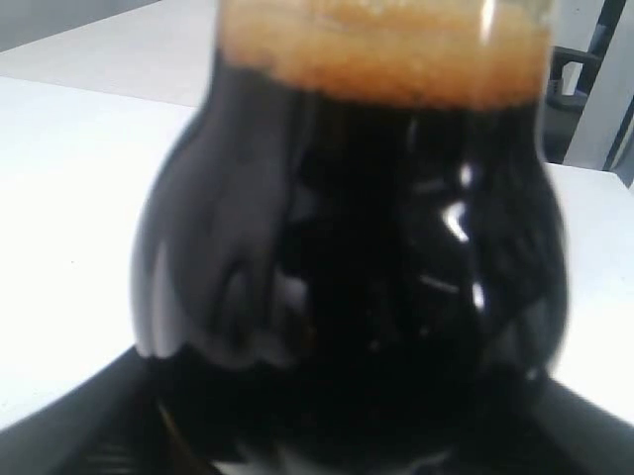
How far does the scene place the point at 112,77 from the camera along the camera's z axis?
59.5 cm

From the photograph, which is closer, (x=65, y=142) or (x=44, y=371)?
(x=44, y=371)

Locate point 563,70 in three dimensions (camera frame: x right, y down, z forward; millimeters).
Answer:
(862, -505, 1715)

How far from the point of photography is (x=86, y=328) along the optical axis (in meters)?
0.26

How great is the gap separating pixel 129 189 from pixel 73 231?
0.196 ft

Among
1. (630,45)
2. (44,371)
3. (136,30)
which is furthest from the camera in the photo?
(630,45)

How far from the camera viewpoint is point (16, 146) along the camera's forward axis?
41.6 cm

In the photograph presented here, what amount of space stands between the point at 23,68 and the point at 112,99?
16.9cm

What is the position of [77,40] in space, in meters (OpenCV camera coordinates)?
(-0.354, -0.261, 0.733)

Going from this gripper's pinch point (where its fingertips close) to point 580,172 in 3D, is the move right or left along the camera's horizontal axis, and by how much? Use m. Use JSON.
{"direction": "right", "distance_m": 0.253}

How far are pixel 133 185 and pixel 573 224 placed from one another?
1.140 feet

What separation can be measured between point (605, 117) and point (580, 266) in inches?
33.02

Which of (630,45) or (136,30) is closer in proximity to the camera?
(136,30)

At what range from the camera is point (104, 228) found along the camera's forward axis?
33.2 centimetres

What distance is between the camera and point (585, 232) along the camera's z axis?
0.38 meters

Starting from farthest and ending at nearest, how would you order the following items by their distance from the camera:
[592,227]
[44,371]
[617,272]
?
1. [592,227]
2. [617,272]
3. [44,371]

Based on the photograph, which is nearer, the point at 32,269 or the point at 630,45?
the point at 32,269

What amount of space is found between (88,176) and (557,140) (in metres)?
1.21

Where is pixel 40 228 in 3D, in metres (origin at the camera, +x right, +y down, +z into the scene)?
(-0.183, 0.008, 0.326)

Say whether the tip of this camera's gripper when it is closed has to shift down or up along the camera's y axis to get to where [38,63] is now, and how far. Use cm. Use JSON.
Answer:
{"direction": "up", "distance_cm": 22.2}

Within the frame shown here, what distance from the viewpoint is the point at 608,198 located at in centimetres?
43.4

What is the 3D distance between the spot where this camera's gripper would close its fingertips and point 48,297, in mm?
217

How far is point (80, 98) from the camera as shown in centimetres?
51.6

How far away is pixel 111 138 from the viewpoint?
1.459 ft

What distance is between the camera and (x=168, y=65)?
66.0 cm

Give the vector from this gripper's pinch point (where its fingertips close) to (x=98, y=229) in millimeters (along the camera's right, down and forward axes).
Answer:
(-148, -23, 212)
